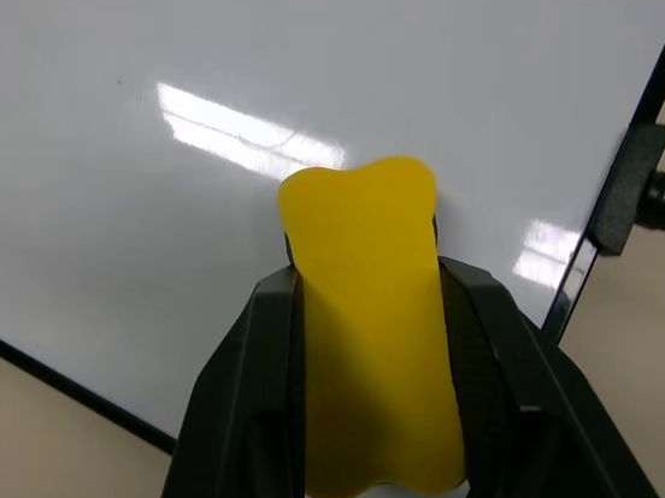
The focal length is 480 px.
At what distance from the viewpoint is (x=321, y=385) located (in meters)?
0.089

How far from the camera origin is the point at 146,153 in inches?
4.88

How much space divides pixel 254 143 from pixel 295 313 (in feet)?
0.192

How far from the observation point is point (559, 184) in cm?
11.2

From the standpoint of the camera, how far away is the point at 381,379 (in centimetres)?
9.0

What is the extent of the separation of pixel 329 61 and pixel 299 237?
0.174 feet

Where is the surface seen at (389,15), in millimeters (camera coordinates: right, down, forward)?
(15, -60, 121)

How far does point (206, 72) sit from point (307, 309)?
0.073m

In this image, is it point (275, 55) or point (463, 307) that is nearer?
point (463, 307)

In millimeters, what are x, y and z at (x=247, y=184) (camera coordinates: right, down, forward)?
(-22, -17, 121)

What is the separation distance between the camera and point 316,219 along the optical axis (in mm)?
98

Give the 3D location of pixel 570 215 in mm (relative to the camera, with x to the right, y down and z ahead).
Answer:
(55, -8, 111)

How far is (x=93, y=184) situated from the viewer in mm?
124

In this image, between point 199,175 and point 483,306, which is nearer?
point 483,306

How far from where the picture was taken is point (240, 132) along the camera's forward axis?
12.3cm

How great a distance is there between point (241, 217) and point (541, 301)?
7.4 centimetres

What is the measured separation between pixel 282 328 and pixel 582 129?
0.087 m

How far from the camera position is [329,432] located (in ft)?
0.289

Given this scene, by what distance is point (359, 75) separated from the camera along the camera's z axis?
4.77 inches

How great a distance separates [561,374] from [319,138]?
79 millimetres

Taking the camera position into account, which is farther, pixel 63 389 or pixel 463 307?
pixel 63 389
